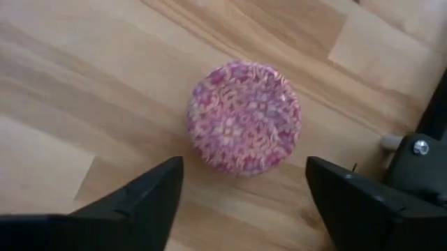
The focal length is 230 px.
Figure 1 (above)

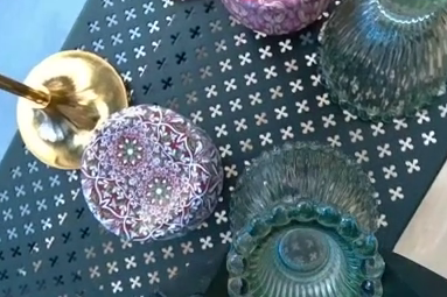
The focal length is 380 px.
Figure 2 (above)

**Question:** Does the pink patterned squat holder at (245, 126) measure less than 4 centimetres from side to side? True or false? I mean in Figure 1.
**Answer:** False

